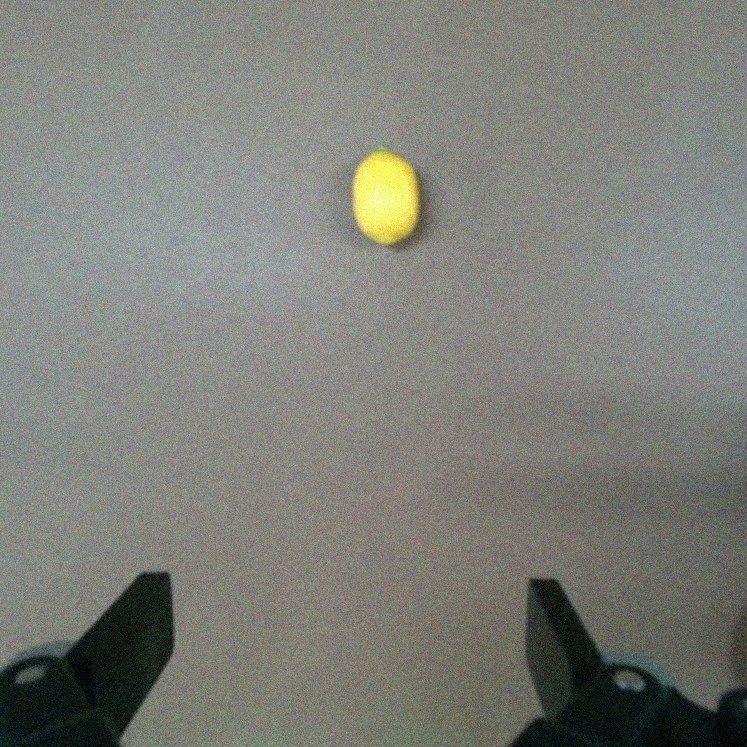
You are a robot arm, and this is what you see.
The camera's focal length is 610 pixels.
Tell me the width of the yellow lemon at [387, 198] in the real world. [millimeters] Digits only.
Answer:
65
